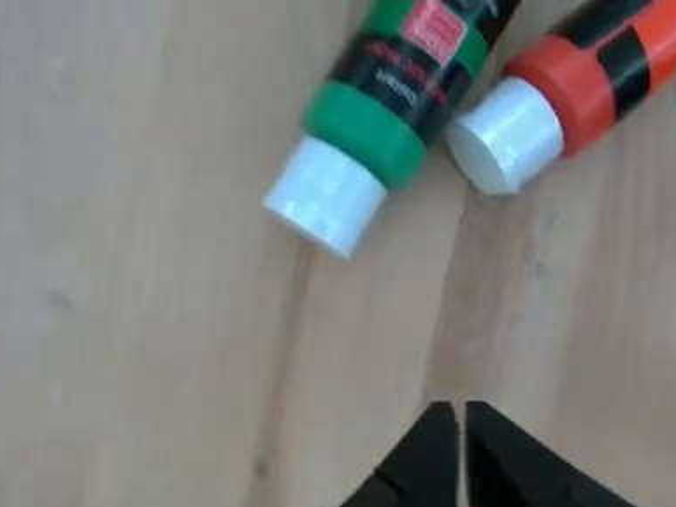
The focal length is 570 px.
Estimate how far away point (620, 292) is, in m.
0.198
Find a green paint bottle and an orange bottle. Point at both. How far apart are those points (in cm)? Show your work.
Green paint bottle: pixel (385, 104), depth ~ 14.1 cm
Orange bottle: pixel (622, 44), depth ~ 15.2 cm
Offset in the image plane ~ 6.7 cm
Depth offset = 15.2 - 14.1 = 1.1 cm
Total distance = sqrt(offset in the image plane**2 + depth offset**2) = sqrt(6.7**2 + 1.1**2) = 6.8 cm
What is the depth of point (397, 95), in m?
0.141
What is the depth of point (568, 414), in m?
0.199
